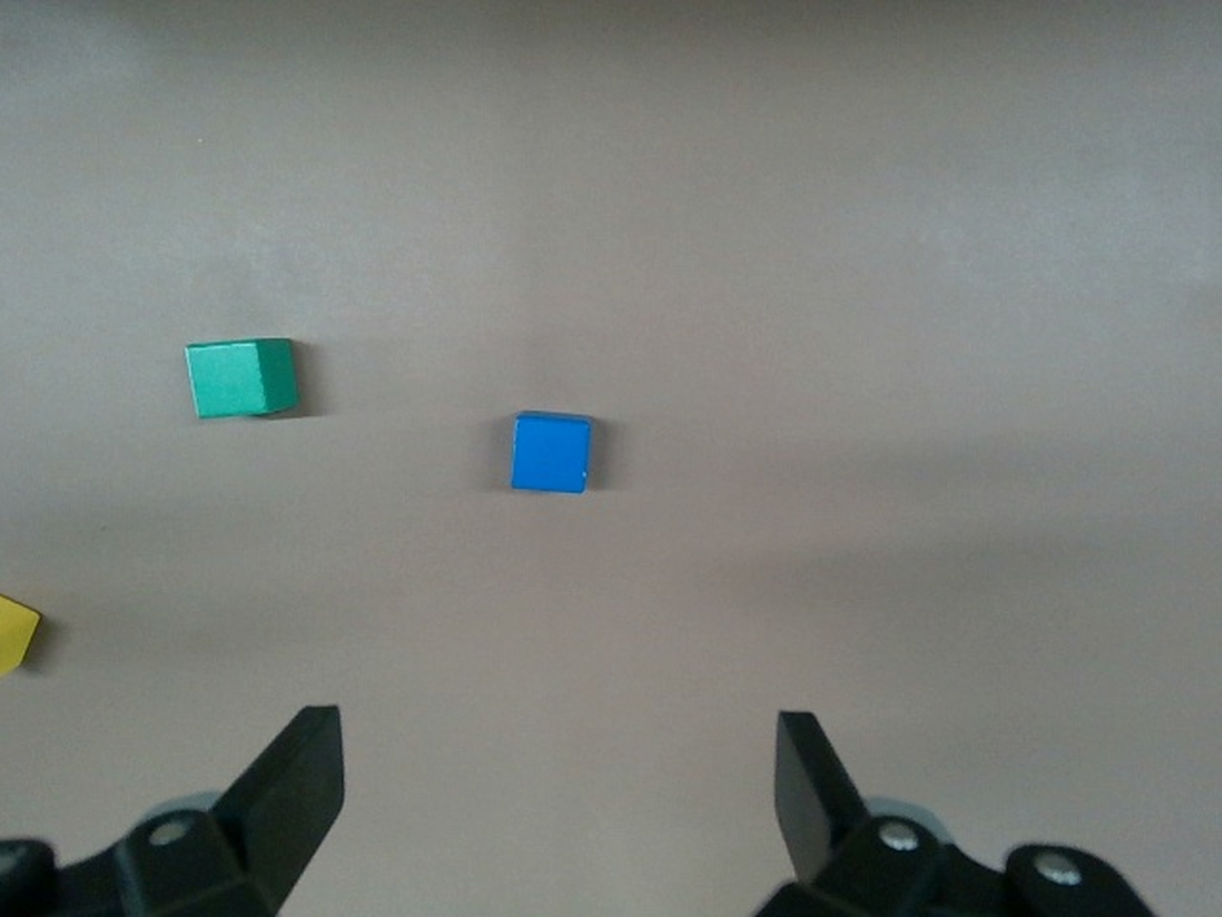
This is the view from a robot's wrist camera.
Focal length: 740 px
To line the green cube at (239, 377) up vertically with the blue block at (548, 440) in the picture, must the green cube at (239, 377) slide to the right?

Yes.

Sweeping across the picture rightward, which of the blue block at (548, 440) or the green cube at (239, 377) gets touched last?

The blue block.

